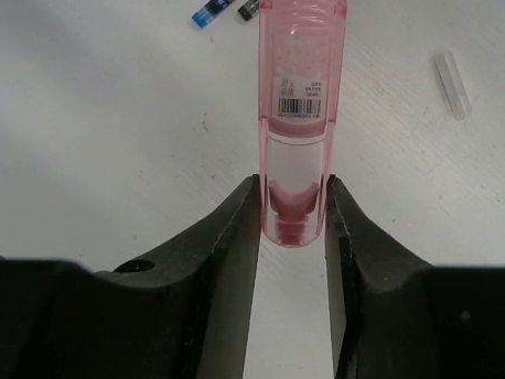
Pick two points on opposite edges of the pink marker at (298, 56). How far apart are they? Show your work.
Physical size ≈ 2.6 cm
Endpoints: (259, 56), (341, 58)
Size in the image = √((341 − 259)² + (58 − 56)²) = 82 px
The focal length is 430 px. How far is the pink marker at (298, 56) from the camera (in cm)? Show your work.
Distance = focal length × physical size ÷ size in the image = 430 × 2.6 ÷ 82 = 13.6 cm
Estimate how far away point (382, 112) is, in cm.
28.1
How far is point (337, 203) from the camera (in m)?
0.12
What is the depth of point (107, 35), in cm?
28.1
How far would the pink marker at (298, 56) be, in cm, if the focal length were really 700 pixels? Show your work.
Distance = focal length × physical size ÷ size in the image = 700 × 2.6 ÷ 82 = 22.2 cm
